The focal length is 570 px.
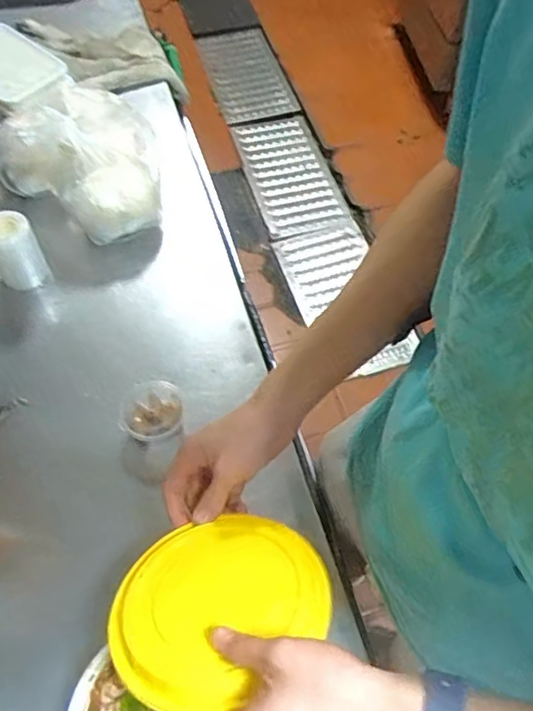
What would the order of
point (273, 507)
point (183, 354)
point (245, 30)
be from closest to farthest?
point (273, 507), point (183, 354), point (245, 30)

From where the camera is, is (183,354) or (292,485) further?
(183,354)

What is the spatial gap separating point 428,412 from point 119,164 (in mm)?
570

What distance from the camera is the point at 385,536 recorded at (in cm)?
42.8

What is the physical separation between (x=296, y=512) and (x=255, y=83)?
2.171m

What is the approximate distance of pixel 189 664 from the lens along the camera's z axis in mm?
383

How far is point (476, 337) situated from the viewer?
285 mm

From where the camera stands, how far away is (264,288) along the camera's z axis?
175.3cm

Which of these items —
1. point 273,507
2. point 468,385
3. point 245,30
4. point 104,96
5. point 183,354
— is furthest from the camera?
point 245,30

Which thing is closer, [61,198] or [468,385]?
[468,385]

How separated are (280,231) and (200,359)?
1.285m

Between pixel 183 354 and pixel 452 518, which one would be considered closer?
pixel 452 518

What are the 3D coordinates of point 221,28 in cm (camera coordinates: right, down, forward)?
(-19.1, -137.7, 253.3)

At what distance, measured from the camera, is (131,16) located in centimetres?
108.4

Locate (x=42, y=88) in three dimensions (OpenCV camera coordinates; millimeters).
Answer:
(-321, -380, 851)

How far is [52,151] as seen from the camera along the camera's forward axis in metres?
0.741

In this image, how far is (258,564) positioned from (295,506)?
0.592ft

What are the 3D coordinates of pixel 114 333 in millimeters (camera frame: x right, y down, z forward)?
(-188, -27, 713)

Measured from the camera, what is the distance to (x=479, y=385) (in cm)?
29.0

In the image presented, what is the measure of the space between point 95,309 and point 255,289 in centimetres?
104.6

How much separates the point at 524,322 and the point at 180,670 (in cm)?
31.3

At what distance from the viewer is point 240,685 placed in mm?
361

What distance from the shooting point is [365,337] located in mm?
483
